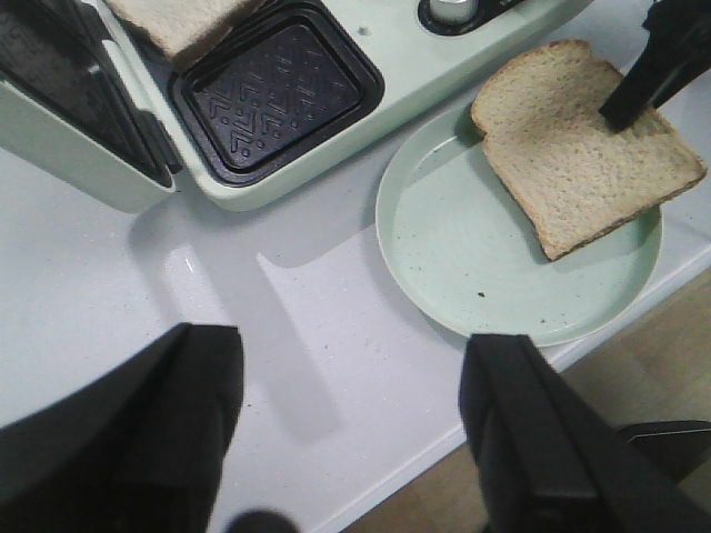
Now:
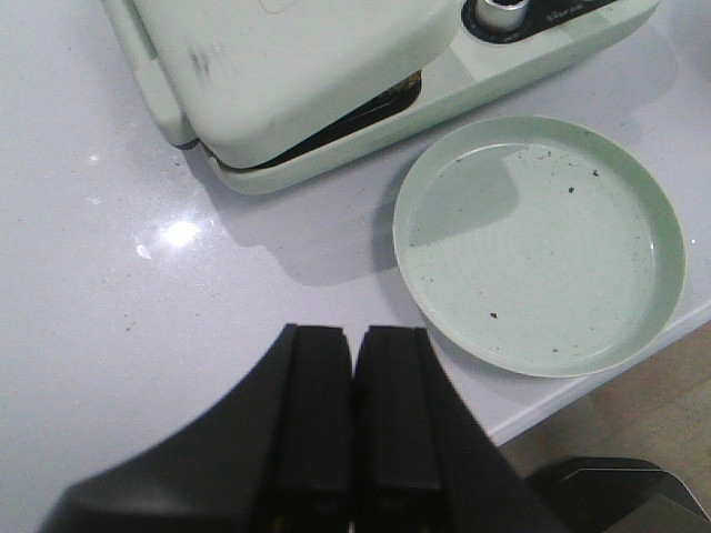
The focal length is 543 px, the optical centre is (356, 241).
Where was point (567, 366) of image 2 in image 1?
[554, 335]
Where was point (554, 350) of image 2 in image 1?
[542, 321]
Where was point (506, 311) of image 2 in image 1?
[492, 289]
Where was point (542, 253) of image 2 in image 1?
[523, 229]
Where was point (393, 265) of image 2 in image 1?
[381, 259]
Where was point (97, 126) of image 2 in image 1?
hidden
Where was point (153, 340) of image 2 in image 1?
hidden
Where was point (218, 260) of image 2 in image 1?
[223, 274]
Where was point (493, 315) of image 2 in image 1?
[481, 295]
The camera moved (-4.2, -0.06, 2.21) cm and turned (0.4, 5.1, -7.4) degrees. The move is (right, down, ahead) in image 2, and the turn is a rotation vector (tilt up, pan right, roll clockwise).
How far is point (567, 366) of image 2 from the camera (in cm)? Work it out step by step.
In image 1: (554, 335)
Lens distortion: small
Corrected for the turn = (554, 335) rotated by (-0.4, -5.1, 7.4) degrees = (488, 357)
Shift in x = 488 - 567 = -79 px
Pixels from centre = 488 - 356 = 132 px
Depth = (focal length * move right - pixels from centre * move ahead) / shift = (543 * (-4.2) - 132 * 2.21) / (-79) = (-2280.6 - 291.72) / (-79) = -2572.32 / (-79) = 32.6 cm
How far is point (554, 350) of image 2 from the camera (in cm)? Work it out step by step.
In image 1: (542, 321)
Lens distortion: small
Corrected for the turn = (542, 321) rotated by (-0.4, -5.1, 7.4) degrees = (478, 343)
Shift in x = 478 - 554 = -76 px
Pixels from centre = 478 - 356 = 122 px
Depth = (focal length * move right - pixels from centre * move ahead) / shift = (543 * (-4.2) - 122 * 2.21) / (-76) = (-2280.6 - 269.62) / (-76) = -2550.22 / (-76) = 33.6 cm
